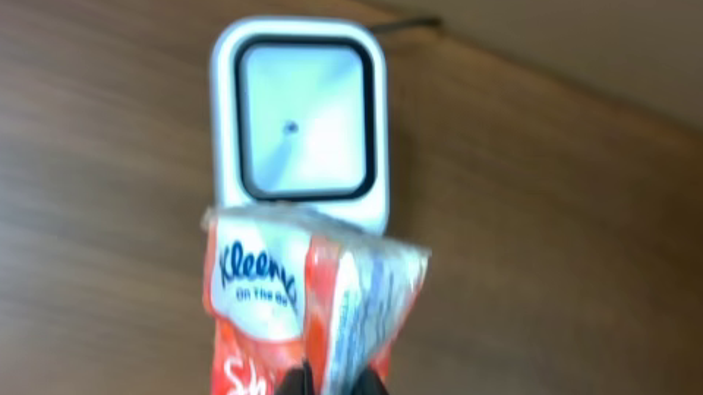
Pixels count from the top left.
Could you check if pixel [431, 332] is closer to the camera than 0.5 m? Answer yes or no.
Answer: yes
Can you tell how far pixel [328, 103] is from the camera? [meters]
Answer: It's roughly 0.25 m from the lens.
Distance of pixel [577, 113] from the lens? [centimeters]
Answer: That's 39 cm.
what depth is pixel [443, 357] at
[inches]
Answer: The camera is 12 in from pixel [443, 357].
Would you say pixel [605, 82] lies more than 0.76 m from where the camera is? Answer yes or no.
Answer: no
